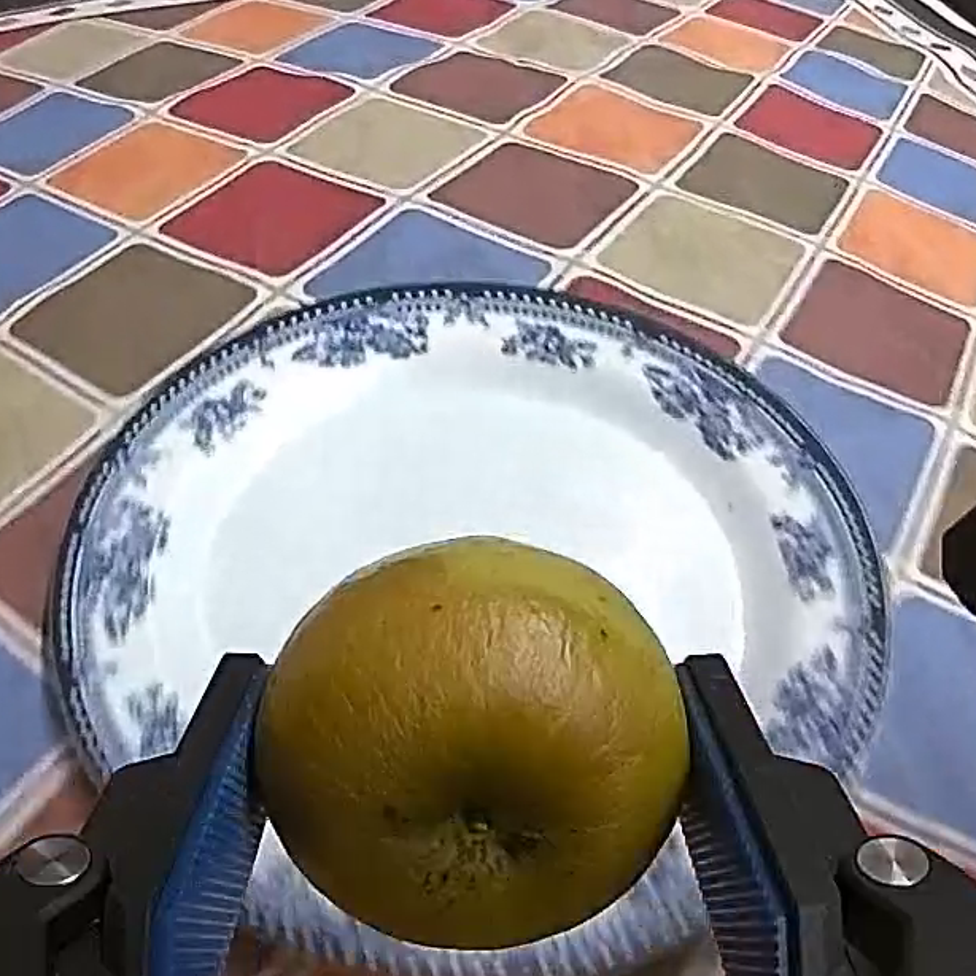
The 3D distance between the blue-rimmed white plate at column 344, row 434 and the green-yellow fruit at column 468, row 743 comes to 20.7 centimetres.
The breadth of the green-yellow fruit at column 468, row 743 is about 4.4 centimetres.
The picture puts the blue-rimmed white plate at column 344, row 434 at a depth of 28.8 centimetres.
